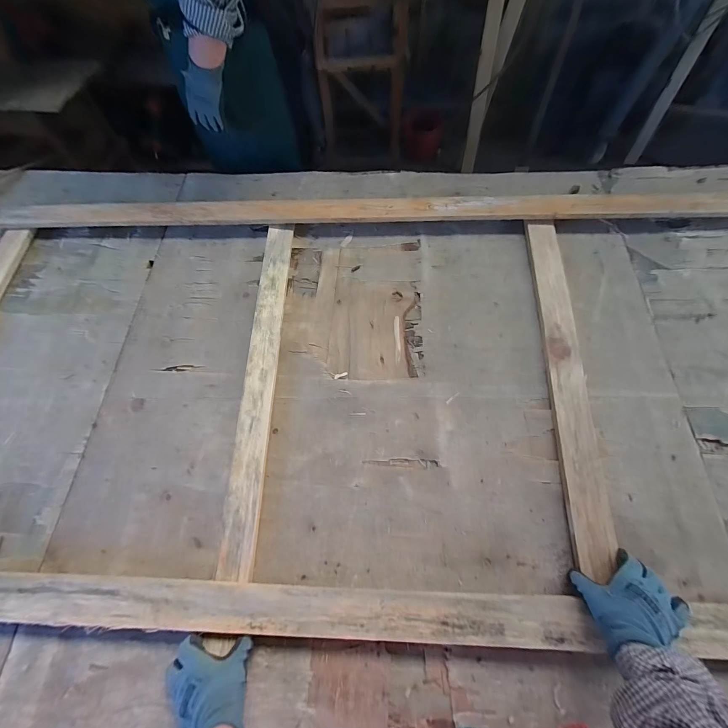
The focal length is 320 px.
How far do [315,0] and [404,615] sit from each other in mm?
1713

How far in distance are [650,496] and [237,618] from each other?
674mm

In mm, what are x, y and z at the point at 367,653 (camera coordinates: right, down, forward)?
(6, 421, 466)

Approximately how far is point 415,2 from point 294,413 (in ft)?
5.986

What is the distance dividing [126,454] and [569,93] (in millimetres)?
2091

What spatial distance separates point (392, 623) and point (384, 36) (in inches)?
75.25

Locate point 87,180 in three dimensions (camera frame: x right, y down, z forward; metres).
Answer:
(-0.764, -0.506, 0.887)

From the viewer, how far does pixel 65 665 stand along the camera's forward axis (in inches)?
18.25

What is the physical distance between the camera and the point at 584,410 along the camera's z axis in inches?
22.60

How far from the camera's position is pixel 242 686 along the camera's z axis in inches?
15.88

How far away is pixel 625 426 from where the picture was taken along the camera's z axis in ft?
1.861

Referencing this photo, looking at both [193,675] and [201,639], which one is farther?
[201,639]

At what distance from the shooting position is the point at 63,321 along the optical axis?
70.7cm

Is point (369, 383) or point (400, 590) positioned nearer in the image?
point (400, 590)

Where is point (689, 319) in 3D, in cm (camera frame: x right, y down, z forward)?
(64.6, -8.8, 63.7)

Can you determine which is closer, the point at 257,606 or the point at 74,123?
the point at 257,606

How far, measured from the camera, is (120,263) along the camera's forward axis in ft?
2.510

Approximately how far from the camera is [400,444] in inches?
22.97

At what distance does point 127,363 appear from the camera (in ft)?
2.188

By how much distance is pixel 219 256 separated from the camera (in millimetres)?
768

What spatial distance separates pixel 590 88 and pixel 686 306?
130.8 centimetres

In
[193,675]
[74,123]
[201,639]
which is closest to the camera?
[193,675]

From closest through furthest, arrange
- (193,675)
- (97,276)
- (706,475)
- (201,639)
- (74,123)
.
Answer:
(193,675), (201,639), (706,475), (97,276), (74,123)
